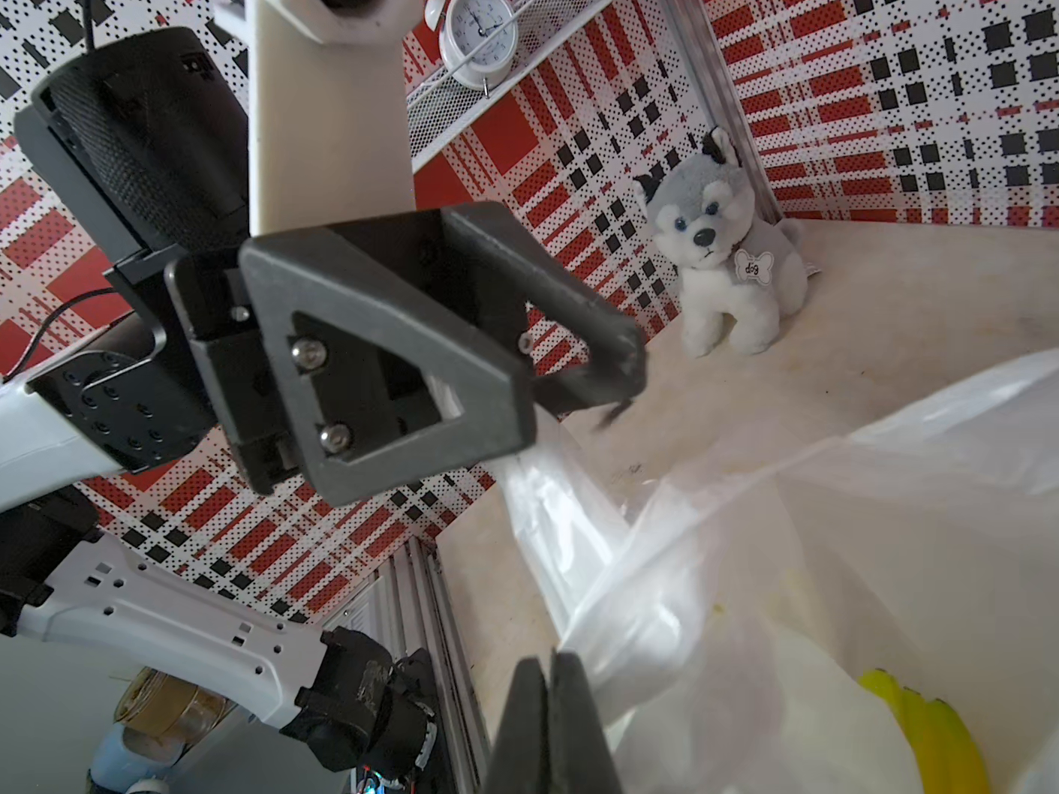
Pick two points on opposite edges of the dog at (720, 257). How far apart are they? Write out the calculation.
Real span: about 22.3 cm
Edges: (673, 169), (768, 347)
Span in pixels = sqrt((768 - 673)^2 + (347 - 169)^2) = 202 px
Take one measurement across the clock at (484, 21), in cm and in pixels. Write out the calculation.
Real span: about 8.7 cm
Edges: (441, 54), (509, 3)
Span in pixels = sqrt((509 - 441)^2 + (54 - 3)^2) = 85 px
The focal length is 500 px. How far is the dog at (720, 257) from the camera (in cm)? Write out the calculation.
Distance from the camera = focal length * real span / span in pixels = 500 * 22.3 / 202 = 55.2 cm
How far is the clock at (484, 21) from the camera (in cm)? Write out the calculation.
Distance from the camera = focal length * real span / span in pixels = 500 * 8.7 / 85 = 51.2 cm
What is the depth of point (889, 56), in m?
0.54
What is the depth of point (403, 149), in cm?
15.1
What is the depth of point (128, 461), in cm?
24.7
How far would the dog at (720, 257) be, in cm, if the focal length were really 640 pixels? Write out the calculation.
Distance from the camera = focal length * real span / span in pixels = 640 * 22.3 / 202 = 70.7 cm
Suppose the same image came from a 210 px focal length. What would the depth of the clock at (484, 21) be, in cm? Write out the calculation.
Distance from the camera = focal length * real span / span in pixels = 210 * 8.7 / 85 = 21.5 cm
